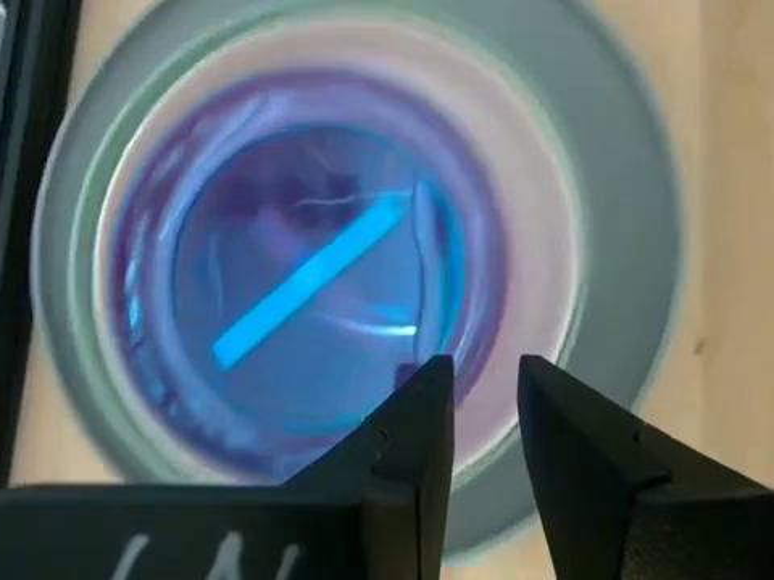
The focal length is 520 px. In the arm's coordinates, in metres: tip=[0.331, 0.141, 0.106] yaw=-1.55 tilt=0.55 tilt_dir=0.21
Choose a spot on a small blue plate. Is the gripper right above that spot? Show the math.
Small blue plate: at (310, 290)
Spot straight below the gripper: (497, 391)
Offset right in the picture ≈ -0.075 m
Offset up in the picture ≈ 0.041 m
Picture right, in the arm's axes = (cos(yaw), sin(yaw)) = (cos(-1.55), sin(-1.55)) = (0.021, -1.000)
Picture up, in the arm's axes = (-sin(yaw), cos(yaw)) = (1.000, 0.021)
Move = offset right · picture right + offset up · picture up = -0.075 · (0.021, -1.000) + 0.041 · (1.000, 0.021) = (0.039, 0.076) m
New position = tip + move = (0.331, 0.141) + (0.039, 0.076) = (0.370, 0.217) m
Distance to move = √(0.039² + 0.076²) = 0.085 m
Lined up (within 0.02 m)? 0.085 ≥ 0.02, so no
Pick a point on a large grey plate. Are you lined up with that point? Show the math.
Large grey plate: at (632, 242)
Spot straight below the gripper: (497, 391)
Offset right in the picture ≈ 0.053 m
Offset up in the picture ≈ 0.056 m
Picture right, in the arm's axes = (cos(yaw), sin(yaw)) = (cos(-1.55), sin(-1.55)) = (0.021, -1.000)
Picture up, in the arm's axes = (-sin(yaw), cos(yaw)) = (1.000, 0.021)
Move = offset right · picture right + offset up · picture up = 0.053 · (0.021, -1.000) + 0.056 · (1.000, 0.021) = (0.057, -0.052) m
New position = tip + move = (0.331, 0.141) + (0.057, -0.052) = (0.388, 0.089) m
Distance to move = √(0.057² + (-0.052)²) = 0.077 m
Lined up (within 0.02 m)? 0.077 ≥ 0.02, so no
